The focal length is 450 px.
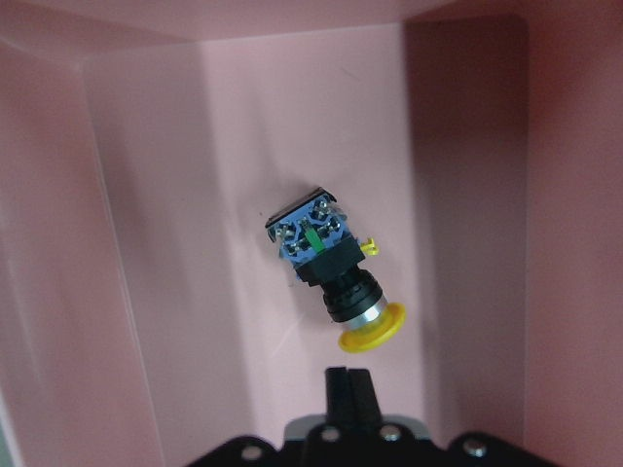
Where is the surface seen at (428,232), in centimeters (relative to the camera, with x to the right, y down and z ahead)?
(6.2, -0.2, 24.3)

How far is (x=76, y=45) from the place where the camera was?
7.75 inches

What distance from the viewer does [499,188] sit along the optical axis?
0.790ft

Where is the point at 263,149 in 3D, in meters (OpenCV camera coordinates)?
(-0.025, -0.043, 0.228)

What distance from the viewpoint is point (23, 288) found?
0.159 m

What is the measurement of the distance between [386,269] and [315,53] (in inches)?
4.61

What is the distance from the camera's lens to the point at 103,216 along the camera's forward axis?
22.6 cm

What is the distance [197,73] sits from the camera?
0.218 meters

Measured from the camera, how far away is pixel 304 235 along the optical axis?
0.210 meters

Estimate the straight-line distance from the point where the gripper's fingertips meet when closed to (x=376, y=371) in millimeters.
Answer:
104

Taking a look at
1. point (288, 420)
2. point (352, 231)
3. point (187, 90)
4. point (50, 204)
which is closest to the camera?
point (50, 204)

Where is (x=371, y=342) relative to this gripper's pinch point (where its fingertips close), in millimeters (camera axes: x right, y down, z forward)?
(16, -6, 55)

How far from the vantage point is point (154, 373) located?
25.0cm

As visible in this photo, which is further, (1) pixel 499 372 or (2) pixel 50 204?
(1) pixel 499 372

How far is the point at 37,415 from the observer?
159mm

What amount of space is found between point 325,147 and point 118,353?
147 millimetres

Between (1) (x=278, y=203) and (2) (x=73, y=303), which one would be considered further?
(1) (x=278, y=203)

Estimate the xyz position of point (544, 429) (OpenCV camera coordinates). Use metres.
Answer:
(0.131, 0.110, 0.255)

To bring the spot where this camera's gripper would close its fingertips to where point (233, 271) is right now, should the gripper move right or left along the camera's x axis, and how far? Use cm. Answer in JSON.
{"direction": "left", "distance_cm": 5.5}

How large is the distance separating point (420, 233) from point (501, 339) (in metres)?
0.082

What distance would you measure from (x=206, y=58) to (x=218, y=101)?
0.067 feet

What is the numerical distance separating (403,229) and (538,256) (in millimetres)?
73

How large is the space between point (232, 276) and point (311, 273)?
5.2cm

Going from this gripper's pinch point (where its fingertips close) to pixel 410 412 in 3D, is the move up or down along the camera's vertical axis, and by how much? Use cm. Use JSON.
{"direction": "down", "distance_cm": 4.7}

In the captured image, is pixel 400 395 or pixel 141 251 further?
pixel 400 395

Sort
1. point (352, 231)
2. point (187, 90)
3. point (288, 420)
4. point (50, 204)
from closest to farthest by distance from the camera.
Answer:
point (50, 204), point (187, 90), point (352, 231), point (288, 420)

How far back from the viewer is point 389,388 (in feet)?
0.863
